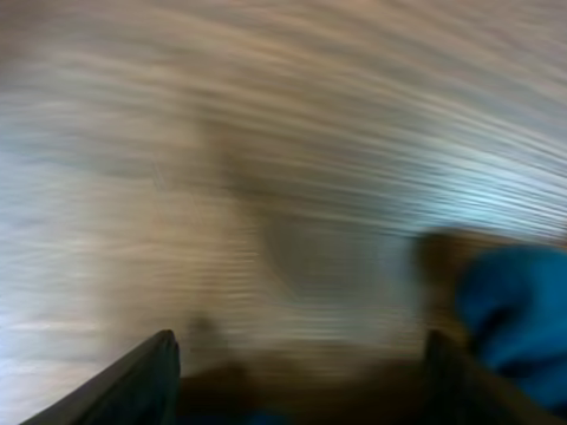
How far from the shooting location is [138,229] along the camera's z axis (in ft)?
0.340

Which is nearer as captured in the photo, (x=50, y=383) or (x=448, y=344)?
(x=448, y=344)

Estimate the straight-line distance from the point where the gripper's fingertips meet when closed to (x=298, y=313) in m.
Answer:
0.029

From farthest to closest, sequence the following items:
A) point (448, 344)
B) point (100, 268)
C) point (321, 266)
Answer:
point (321, 266), point (100, 268), point (448, 344)

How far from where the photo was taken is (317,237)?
120mm

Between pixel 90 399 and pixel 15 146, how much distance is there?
0.203ft

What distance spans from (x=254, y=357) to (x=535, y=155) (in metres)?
0.128

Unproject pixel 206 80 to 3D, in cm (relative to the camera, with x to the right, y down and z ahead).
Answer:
(-2.0, -3.4, 10.1)

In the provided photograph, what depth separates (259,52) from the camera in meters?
0.104

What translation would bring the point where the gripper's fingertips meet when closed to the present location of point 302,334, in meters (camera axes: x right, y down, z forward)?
(0.002, 0.006, 0.031)

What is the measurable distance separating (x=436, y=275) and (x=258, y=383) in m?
0.073

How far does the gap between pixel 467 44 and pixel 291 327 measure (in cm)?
10.9

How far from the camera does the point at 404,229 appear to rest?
13.0cm

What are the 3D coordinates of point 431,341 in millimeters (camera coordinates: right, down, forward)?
(35, 31, 89)

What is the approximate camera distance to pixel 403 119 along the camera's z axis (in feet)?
0.397

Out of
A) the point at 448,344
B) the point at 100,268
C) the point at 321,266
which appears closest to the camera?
the point at 448,344

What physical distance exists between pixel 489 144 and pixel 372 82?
53mm

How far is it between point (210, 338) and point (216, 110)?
0.066 m

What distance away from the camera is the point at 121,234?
102 mm

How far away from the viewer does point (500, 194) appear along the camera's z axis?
14.0 centimetres

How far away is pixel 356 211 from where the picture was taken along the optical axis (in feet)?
0.402

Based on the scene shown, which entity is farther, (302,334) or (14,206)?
(302,334)

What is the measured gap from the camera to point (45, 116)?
0.302ft

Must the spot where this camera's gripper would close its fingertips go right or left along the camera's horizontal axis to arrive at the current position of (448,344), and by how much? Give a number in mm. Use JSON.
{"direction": "right", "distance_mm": 31}

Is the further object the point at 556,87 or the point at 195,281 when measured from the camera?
the point at 556,87

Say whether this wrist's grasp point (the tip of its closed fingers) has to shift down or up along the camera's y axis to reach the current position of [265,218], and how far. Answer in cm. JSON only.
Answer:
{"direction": "up", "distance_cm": 3.2}

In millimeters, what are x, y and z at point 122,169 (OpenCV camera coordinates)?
(-41, -11, 99)
